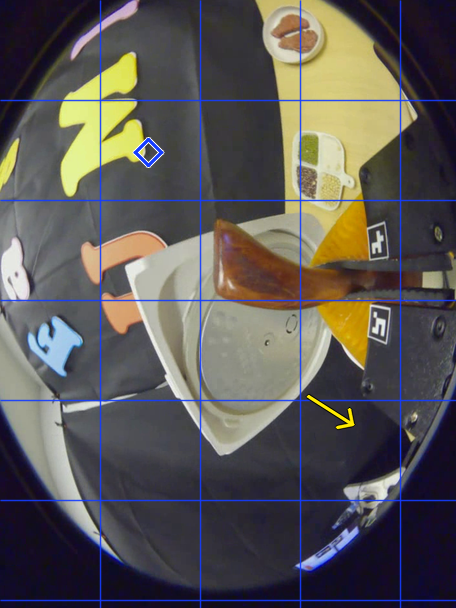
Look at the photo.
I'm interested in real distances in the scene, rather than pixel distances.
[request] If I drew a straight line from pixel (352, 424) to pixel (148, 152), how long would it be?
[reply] 127.3 centimetres
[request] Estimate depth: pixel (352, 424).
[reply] 63.7 centimetres
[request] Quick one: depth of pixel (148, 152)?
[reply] 36.2 centimetres
